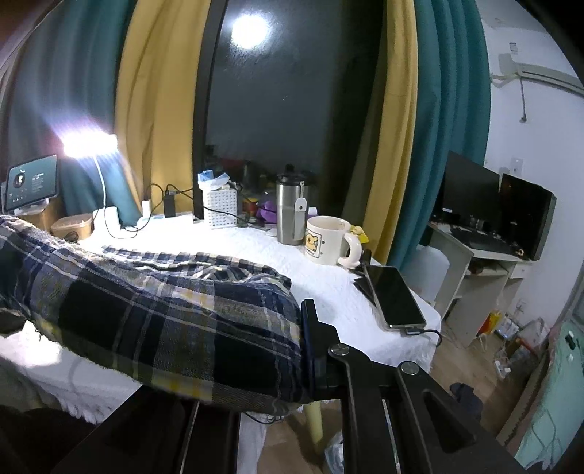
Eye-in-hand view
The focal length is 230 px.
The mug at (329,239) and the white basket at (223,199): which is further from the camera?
white basket
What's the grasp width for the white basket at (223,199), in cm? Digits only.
9.8
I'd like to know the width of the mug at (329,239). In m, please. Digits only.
0.119
